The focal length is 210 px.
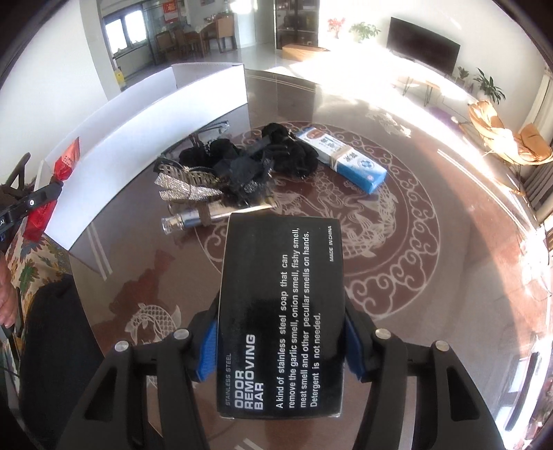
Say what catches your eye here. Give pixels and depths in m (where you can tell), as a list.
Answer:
- blue-white carton (342, 158): 0.272 m
- small glass bottle (187, 219)
- glittery silver bow (183, 188): 0.235 m
- dragon-patterned table (397, 242): 0.234 m
- black odor-removing-bar box (282, 311): 0.087 m

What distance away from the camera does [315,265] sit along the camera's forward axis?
9.5 cm

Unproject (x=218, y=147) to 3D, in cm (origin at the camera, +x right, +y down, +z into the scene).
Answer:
(-8.5, -12.4, 26.9)

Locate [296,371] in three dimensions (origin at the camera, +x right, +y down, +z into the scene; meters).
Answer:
(0.007, 0.056, 0.077)

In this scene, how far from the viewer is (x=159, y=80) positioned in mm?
430

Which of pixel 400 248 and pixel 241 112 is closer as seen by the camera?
pixel 400 248

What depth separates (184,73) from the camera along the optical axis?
1.377 feet

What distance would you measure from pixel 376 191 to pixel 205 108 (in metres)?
0.34

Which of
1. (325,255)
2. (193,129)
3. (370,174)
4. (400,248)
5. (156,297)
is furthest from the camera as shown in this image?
(193,129)

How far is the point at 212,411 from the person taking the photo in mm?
147

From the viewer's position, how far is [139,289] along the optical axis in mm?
209

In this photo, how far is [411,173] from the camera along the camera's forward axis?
0.30 metres

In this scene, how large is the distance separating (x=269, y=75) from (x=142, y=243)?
612 mm

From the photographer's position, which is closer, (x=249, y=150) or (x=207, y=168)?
(x=249, y=150)

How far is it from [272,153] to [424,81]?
2.57 metres

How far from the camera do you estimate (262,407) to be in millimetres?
65

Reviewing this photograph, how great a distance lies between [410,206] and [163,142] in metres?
0.42

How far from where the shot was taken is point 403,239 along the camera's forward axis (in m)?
0.24
